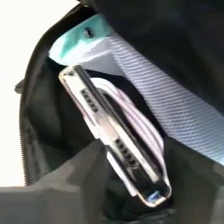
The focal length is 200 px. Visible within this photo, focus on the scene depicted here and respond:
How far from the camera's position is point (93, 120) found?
11.2 centimetres

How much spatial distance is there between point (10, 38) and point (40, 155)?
0.785 ft

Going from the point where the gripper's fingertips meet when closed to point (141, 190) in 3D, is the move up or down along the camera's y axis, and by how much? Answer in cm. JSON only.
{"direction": "down", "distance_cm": 2.2}

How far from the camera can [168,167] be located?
0.095 meters

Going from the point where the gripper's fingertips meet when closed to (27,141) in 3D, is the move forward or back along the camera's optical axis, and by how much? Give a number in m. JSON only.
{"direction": "forward", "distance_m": 0.056}

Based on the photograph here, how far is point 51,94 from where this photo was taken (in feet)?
0.667

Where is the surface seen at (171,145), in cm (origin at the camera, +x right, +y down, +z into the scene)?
(2.7, 1.5, 9.2)

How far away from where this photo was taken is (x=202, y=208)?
2.58 inches

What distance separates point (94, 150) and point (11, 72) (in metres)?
0.249

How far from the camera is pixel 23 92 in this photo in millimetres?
188

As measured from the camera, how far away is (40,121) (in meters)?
0.189

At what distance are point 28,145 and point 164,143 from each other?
4.44 inches

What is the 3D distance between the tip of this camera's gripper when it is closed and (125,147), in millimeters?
7

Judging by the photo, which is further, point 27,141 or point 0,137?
point 0,137

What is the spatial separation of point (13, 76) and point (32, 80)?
106 millimetres

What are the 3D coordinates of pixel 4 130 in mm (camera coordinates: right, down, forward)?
(-124, 21, 237)

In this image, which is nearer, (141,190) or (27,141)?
(141,190)

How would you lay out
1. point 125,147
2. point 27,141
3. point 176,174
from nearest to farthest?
point 176,174, point 125,147, point 27,141

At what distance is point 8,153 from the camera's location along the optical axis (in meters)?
0.223

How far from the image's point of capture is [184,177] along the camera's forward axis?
7.8cm

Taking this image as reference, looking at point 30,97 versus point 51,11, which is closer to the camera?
point 30,97

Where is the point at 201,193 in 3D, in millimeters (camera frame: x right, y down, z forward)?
(30, 27, 66)

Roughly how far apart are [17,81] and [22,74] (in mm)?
13

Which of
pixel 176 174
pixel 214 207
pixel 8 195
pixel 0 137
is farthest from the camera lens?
pixel 0 137

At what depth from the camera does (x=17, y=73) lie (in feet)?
0.929

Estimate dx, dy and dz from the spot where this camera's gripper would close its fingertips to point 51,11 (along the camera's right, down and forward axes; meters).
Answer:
(-0.122, -0.200, 0.258)

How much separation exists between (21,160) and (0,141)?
0.034 metres
